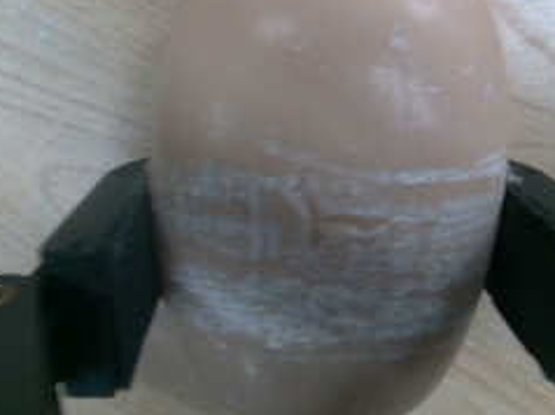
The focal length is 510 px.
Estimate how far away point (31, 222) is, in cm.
10.4
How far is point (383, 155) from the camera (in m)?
0.066
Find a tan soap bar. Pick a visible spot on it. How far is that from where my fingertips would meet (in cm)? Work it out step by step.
Where the fingertips would meet: at (330, 206), depth ≈ 11.2 cm
Tan soap bar: at (332, 171), depth ≈ 6.7 cm
Ahead = object depth − fingertip depth = 6.7 − 11.2 = -4.5 cm
Right of the fingertips ≈ -0.3 cm
Down from the fingertips ≈ -0.7 cm
Straight-line distance = √(ahead² + right² + down²) = √((-4.5)² + (-0.3)² + (-0.7)²) = 4.6 cm
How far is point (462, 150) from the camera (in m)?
0.070
